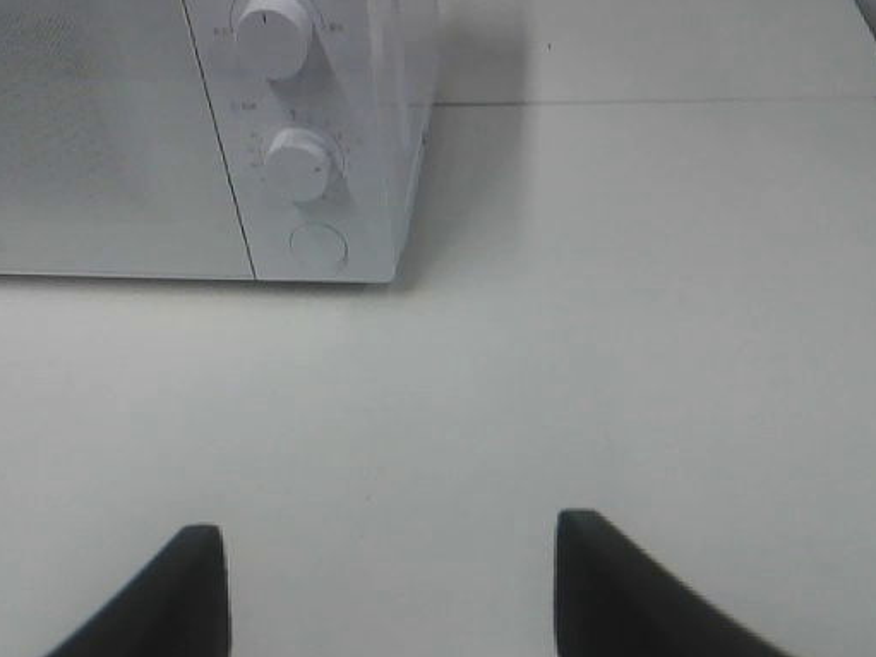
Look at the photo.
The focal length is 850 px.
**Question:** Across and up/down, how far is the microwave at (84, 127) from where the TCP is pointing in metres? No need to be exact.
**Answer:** 0.16 m left, 0.02 m up

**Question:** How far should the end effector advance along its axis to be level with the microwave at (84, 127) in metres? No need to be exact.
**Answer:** 0.40 m

